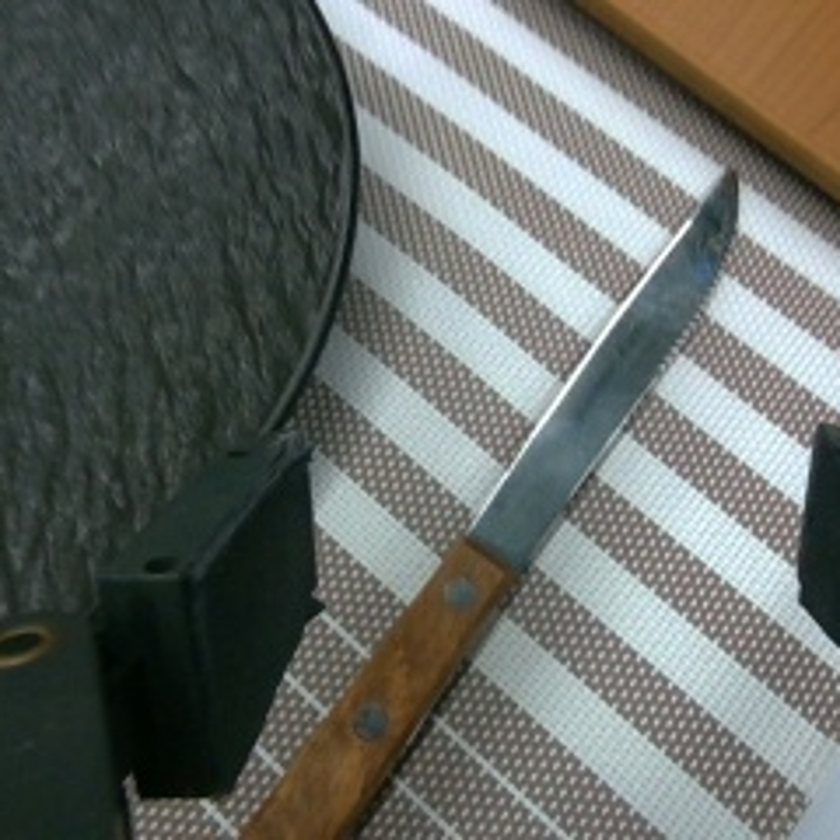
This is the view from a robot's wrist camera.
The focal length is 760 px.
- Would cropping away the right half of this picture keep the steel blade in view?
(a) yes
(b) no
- b
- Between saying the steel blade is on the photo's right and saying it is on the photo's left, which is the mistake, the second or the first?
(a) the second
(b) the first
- a
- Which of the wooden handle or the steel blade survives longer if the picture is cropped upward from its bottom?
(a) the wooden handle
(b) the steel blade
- b
